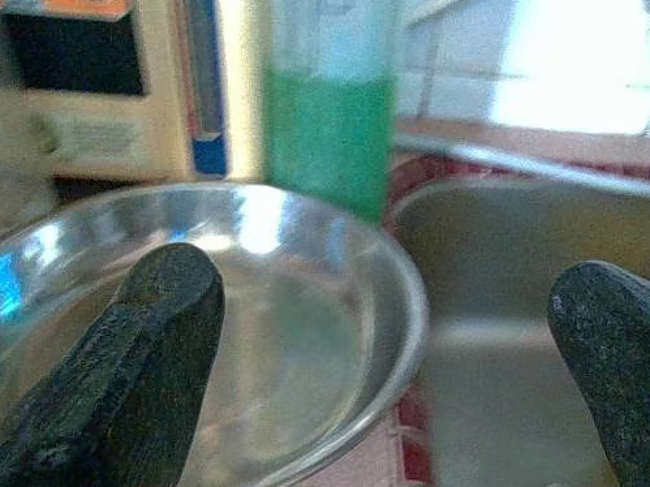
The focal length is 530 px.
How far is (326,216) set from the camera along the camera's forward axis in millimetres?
237

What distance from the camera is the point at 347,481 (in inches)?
6.31

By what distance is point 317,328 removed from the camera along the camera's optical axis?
0.711 feet

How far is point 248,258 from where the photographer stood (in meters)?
0.243

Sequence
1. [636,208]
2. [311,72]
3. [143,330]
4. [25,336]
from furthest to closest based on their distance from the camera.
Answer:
[636,208]
[311,72]
[25,336]
[143,330]

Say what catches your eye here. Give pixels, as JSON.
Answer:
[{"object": "steel bowl", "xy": [278, 344]}]

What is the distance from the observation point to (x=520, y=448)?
0.343 meters

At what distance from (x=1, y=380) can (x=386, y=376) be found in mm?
127

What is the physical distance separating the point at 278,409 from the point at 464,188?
22.3 centimetres

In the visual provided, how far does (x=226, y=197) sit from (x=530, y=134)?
0.276 m

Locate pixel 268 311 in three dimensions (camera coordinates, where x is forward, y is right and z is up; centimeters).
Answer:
(22.2, -2.3, -2.9)

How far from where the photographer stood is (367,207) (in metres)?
0.267

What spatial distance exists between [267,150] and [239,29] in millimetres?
55

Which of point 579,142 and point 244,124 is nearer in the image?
point 244,124

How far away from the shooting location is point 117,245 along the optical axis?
218 millimetres

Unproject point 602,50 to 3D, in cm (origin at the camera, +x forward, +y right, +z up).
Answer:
(39.1, 21.4, 14.9)

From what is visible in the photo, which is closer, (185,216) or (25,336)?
(25,336)

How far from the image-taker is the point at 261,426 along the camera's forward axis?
0.175 metres
